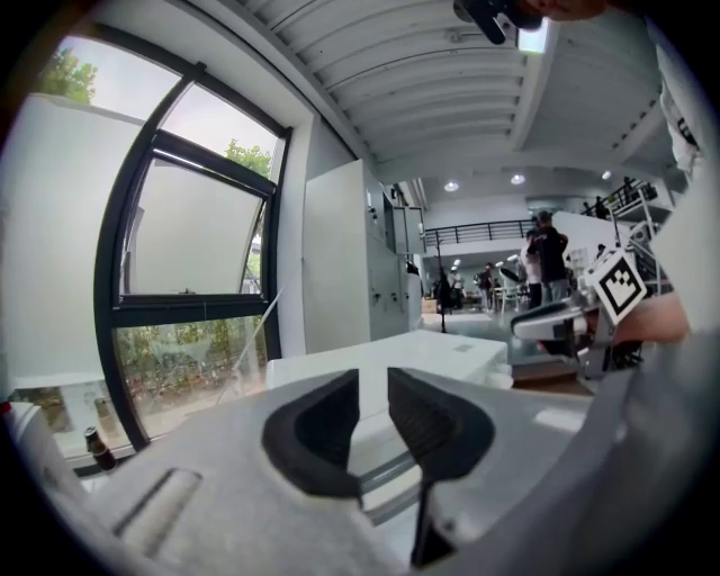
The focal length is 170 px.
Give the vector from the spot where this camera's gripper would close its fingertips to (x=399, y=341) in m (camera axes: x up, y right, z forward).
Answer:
(-0.077, 0.066, 0.277)

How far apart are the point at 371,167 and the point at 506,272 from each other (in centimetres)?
257.8

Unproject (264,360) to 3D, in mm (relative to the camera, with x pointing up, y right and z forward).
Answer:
(-528, -736, 1043)

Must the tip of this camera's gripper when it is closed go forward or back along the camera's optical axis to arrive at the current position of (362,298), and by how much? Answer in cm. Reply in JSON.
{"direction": "forward", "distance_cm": 65.7}

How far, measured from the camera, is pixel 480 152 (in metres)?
1.42

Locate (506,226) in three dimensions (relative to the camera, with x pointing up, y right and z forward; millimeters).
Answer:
(2266, 5229, 5229)

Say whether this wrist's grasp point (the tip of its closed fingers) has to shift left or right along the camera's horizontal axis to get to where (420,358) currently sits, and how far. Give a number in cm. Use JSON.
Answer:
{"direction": "right", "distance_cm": 8.2}

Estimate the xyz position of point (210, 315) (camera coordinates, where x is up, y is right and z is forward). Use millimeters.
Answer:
(-148, -795, 672)

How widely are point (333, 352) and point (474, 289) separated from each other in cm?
699.6

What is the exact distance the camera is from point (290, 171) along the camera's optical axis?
3.364 feet

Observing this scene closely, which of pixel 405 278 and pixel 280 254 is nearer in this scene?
pixel 280 254

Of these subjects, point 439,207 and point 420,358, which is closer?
point 420,358

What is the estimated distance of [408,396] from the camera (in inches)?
2.95

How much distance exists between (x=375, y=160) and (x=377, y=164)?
7.4 centimetres

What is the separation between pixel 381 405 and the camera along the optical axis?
15.6cm

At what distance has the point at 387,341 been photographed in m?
0.40

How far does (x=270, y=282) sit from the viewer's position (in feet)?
3.27

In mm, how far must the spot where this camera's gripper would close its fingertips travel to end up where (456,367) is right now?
183

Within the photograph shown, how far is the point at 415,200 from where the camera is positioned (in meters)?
5.89

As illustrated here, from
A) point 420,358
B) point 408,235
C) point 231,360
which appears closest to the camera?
point 420,358

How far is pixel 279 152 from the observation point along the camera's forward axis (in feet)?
3.45

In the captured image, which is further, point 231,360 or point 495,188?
point 495,188

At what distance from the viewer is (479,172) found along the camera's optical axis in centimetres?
456.8

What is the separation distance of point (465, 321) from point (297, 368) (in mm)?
4235

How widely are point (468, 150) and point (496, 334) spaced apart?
106.94 inches

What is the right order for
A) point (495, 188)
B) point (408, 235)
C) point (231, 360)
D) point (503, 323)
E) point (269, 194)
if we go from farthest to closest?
point (495, 188), point (503, 323), point (408, 235), point (269, 194), point (231, 360)

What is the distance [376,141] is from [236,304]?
2.11 m
